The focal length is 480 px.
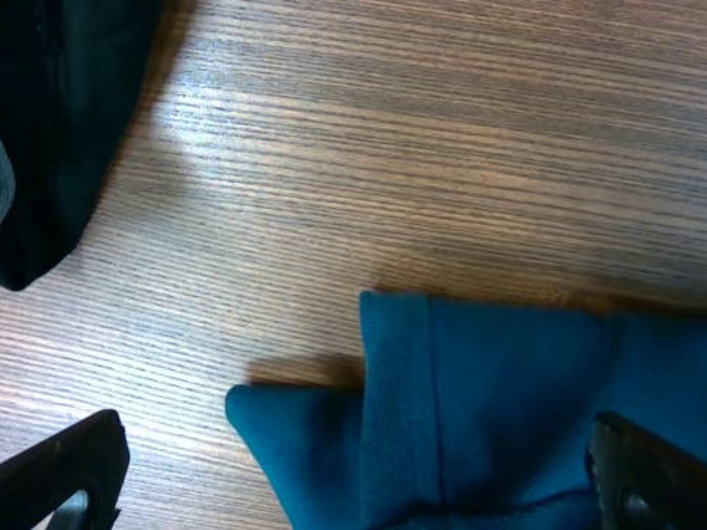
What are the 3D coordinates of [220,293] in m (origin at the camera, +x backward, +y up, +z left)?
(-0.165, -0.010, 0.046)

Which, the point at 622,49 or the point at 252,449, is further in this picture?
the point at 252,449

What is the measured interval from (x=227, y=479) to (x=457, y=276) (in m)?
0.12

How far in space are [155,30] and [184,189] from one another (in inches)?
1.85

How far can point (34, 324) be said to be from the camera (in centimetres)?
17.3

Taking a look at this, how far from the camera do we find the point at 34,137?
131 mm

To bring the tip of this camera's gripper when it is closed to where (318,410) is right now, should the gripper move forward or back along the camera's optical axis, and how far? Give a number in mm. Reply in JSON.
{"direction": "forward", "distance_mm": 67}

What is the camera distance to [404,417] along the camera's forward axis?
14.0 centimetres

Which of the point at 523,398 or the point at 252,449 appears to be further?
the point at 252,449

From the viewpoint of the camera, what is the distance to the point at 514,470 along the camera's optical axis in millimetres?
138

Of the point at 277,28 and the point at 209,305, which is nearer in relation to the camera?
the point at 277,28

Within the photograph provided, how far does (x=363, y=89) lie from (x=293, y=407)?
10.5 cm

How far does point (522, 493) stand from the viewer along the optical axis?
13.7 cm

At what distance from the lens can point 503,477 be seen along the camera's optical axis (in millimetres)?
138

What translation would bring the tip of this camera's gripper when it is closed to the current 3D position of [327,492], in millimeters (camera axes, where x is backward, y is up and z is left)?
(-59, -40, 9)

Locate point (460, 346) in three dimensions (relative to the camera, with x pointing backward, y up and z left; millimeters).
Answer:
(-142, -24, -32)

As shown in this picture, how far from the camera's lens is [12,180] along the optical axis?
0.12 m

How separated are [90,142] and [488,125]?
0.389 ft

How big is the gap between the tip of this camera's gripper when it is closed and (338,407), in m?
0.07

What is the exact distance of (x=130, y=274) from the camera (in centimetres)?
16.5

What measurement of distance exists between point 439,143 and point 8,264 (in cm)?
13.5

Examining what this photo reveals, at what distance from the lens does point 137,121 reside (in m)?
0.15

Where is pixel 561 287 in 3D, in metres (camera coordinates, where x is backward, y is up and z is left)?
(-0.157, -0.008, -0.069)

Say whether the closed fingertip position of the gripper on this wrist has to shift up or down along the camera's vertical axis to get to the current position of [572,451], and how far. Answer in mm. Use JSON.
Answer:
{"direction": "down", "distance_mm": 20}

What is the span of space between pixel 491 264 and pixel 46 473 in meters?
0.13
